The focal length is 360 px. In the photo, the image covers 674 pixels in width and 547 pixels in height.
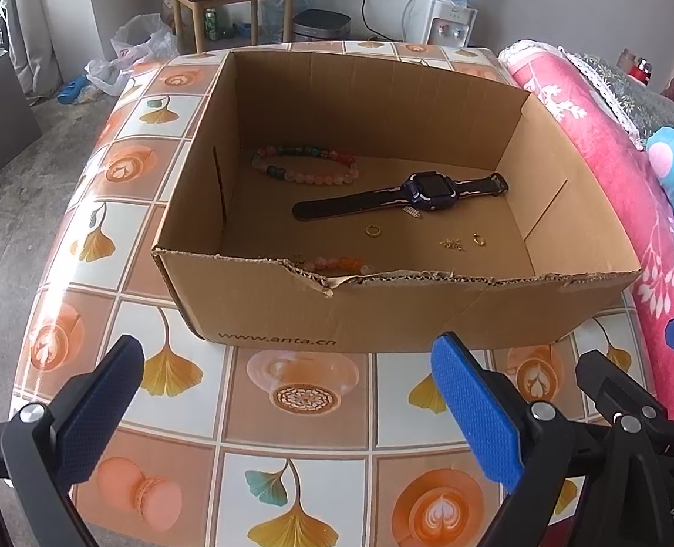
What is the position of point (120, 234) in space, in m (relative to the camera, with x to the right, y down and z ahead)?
(-0.190, -0.032, 0.276)

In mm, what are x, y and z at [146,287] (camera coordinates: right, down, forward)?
(-148, 14, 255)

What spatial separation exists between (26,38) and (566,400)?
1933 mm

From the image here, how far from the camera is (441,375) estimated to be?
4.27 inches

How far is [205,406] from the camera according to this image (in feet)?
0.713

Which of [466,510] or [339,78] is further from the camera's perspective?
[339,78]

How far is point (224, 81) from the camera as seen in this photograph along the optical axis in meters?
0.246

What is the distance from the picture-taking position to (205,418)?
213 mm

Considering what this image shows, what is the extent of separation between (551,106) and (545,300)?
1.733ft

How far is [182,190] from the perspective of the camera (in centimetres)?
17.4

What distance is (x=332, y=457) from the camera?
0.213 metres

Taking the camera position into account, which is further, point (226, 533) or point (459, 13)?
point (459, 13)

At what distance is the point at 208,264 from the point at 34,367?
7.84 inches

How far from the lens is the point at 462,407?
92 mm

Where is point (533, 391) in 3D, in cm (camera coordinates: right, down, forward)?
(16.2, 9.8, 25.3)

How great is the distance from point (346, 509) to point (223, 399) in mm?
109

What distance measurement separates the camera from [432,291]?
0.173 metres

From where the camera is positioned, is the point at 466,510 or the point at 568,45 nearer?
the point at 466,510

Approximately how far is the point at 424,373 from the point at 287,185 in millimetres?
206

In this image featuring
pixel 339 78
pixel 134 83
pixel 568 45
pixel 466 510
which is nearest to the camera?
pixel 466 510

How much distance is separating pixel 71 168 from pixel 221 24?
3.709 feet

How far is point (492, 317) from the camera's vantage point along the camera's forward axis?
21.0 cm

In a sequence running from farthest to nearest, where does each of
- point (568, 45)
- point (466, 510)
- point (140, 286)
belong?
point (568, 45) > point (140, 286) > point (466, 510)
